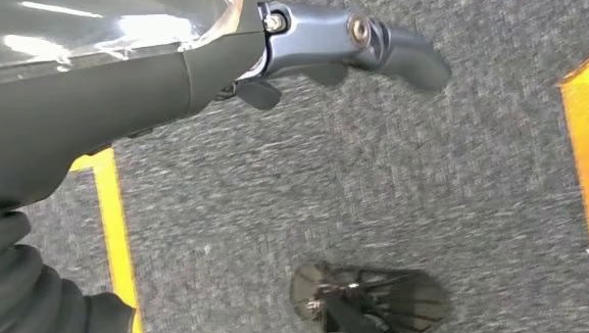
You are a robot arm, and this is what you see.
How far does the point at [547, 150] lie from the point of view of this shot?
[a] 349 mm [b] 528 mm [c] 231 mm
[c]
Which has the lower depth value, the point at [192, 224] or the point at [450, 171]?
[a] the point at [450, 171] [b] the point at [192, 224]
[a]
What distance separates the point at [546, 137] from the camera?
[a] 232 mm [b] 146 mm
[a]
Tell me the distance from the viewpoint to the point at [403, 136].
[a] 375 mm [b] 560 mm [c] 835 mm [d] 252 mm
[d]
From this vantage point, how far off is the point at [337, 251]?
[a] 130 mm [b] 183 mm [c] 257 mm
[c]
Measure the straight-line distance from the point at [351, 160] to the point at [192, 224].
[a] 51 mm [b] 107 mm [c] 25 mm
[b]
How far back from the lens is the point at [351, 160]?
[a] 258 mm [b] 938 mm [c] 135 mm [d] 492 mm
[a]
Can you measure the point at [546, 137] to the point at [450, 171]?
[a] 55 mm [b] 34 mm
[a]
